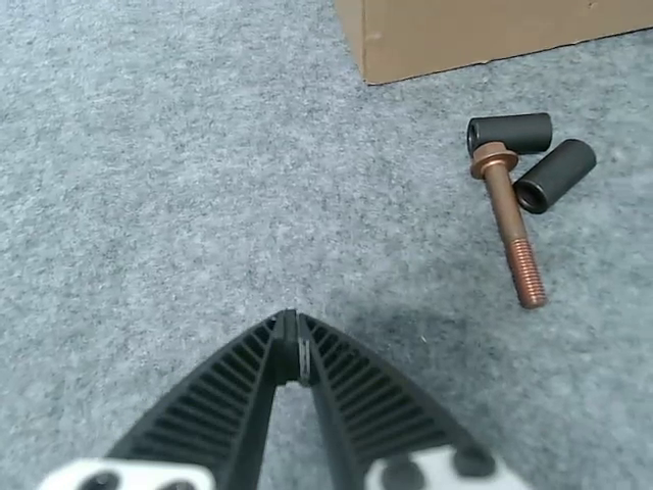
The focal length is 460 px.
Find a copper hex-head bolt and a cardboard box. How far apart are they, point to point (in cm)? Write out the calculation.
Copper hex-head bolt: pixel (495, 160), depth ≈ 20.5 cm
Cardboard box: pixel (400, 38), depth ≈ 22.9 cm
Difference in the image plane ≈ 7.6 cm
Depth difference = 22.9 - 20.5 = 2.4 cm
Total distance = √(difference in the image plane² + depth difference²) = √(7.6² + 2.4²) = 8.0 cm
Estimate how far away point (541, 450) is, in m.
0.161
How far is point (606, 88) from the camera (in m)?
0.240
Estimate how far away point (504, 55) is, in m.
0.252
